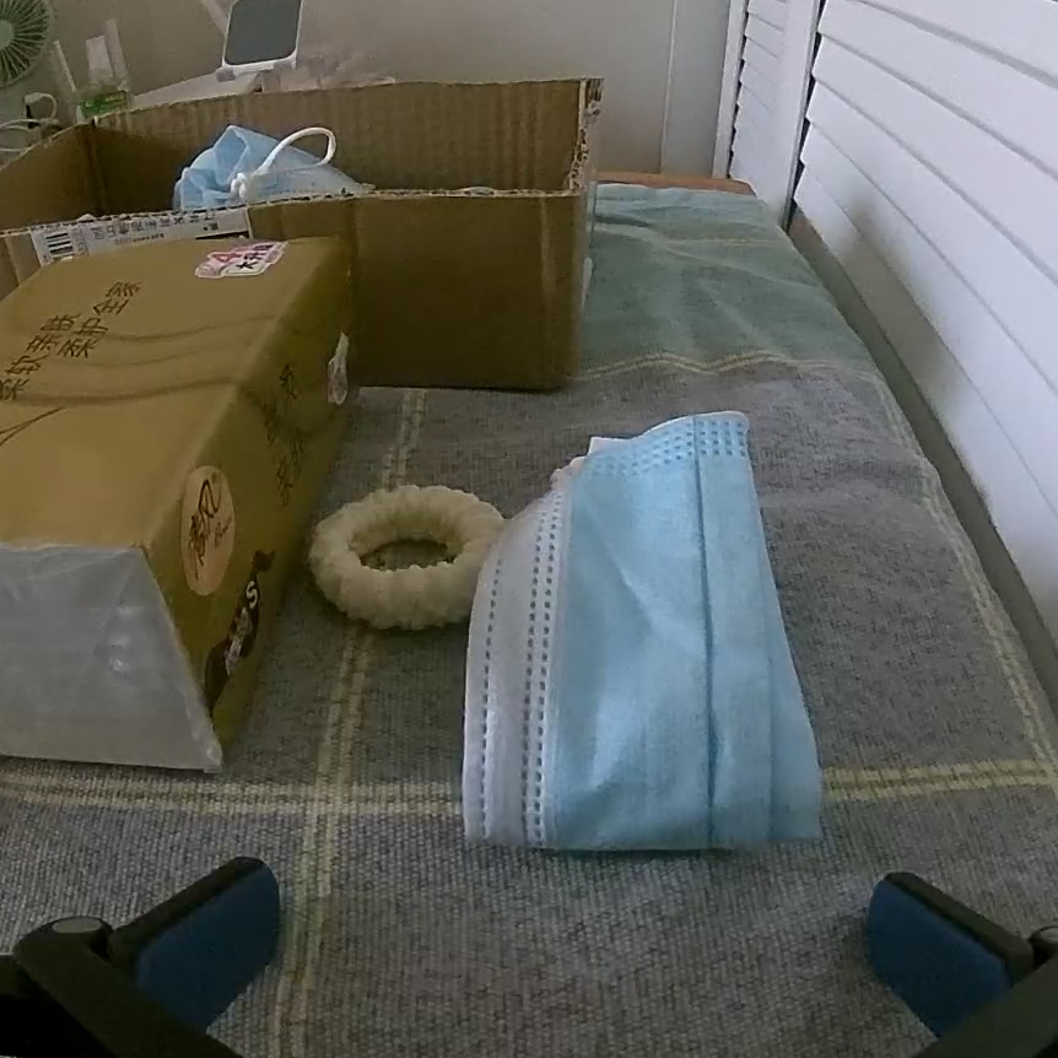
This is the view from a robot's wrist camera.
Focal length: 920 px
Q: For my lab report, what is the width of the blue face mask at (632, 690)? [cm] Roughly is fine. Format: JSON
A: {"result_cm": 5}
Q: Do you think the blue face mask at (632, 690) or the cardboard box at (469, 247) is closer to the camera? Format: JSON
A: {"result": "blue face mask"}
